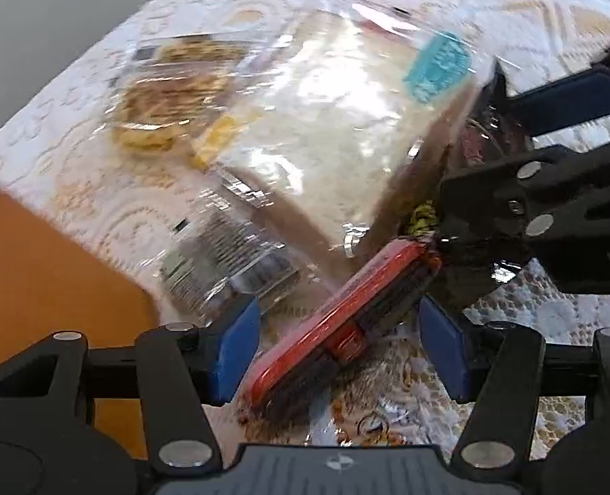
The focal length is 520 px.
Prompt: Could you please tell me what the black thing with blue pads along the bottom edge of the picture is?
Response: A robotic gripper

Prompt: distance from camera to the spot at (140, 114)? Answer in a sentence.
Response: The camera is 29.1 cm from the spot at (140, 114).

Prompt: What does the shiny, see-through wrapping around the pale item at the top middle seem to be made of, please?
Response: Clear plastic

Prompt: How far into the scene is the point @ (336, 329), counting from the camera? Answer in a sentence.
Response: I'd estimate 17.2 cm.

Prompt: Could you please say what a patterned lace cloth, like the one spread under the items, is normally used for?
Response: It is normally used to cover and decorate a surface such as a table.

